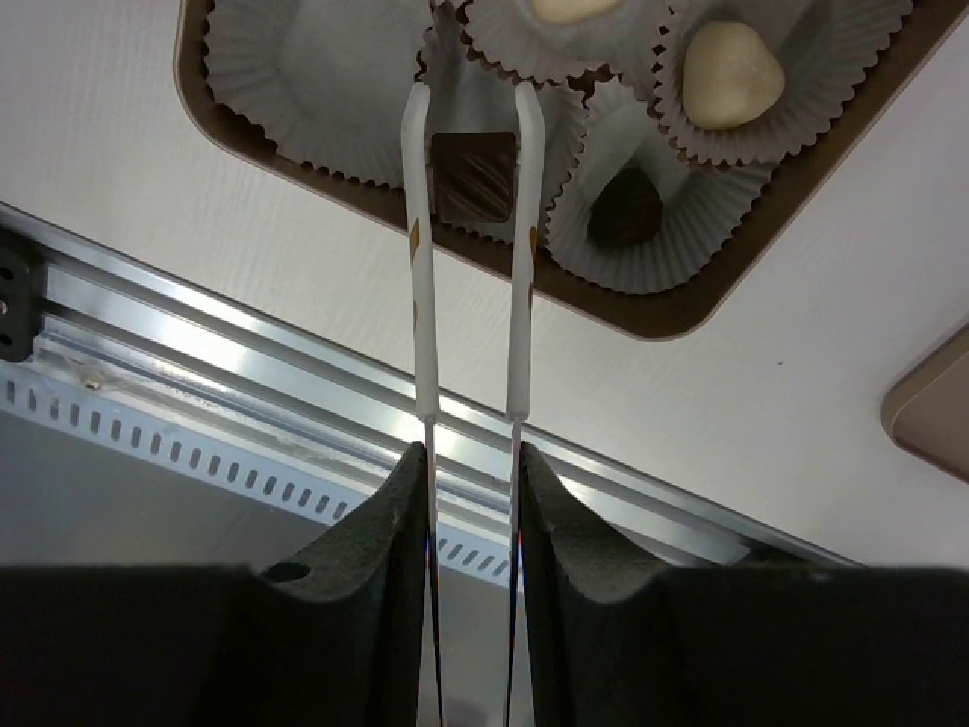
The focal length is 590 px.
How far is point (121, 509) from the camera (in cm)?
36.5
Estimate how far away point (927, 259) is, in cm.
24.4
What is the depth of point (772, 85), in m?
0.187
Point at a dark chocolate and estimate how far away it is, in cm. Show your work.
Pixel: (627, 211)
Opposite edges: (625, 168), (625, 246)
Apparent size = 246 − 168 = 78 px
Real size ≈ 2.9 cm
Distance from the camera = focal length × real size ÷ apparent size = 590 × 2.9 ÷ 78 = 21.9 cm
